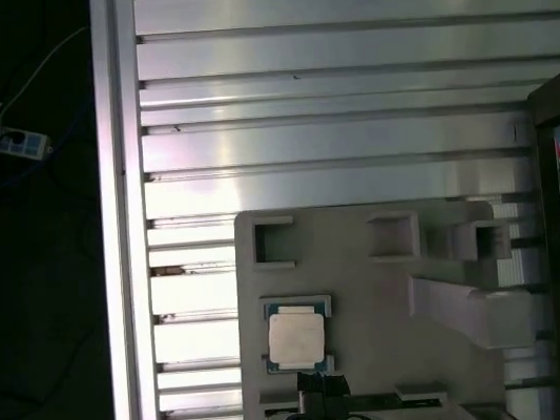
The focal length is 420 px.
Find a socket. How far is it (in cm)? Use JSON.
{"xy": [35, 147], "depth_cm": 113.2}
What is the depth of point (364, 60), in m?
0.356
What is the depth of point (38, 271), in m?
1.133
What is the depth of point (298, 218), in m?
0.344
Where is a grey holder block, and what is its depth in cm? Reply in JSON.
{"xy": [494, 318], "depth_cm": 20.5}
